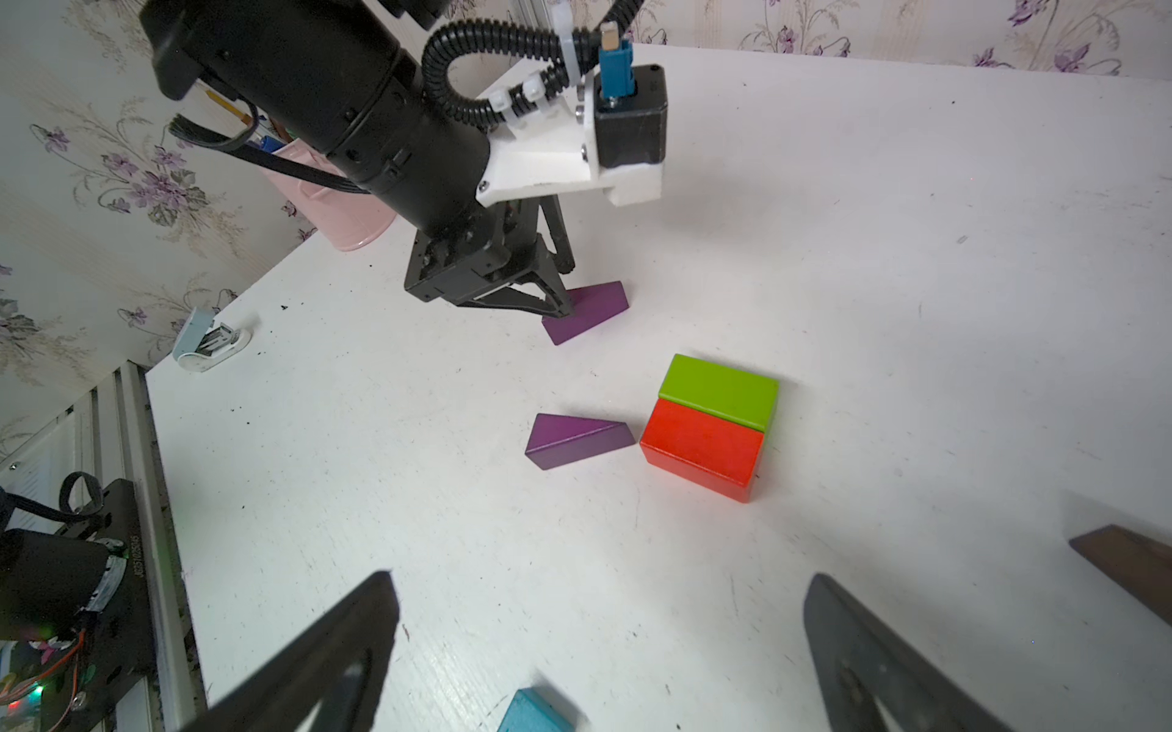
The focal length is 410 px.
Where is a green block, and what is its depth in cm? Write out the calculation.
Location: (734, 394)
Endpoints: (668, 372), (774, 407)
Size in the image = √((774 − 668)² + (407 − 372)²) = 112 px
Actual size ≈ 6.0 cm
Depth = focal length × actual size / size in the image = 410 × 6.0 / 112 = 22.0 cm
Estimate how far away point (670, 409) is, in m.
0.234
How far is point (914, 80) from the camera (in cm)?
36.2
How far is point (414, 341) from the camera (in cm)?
37.1
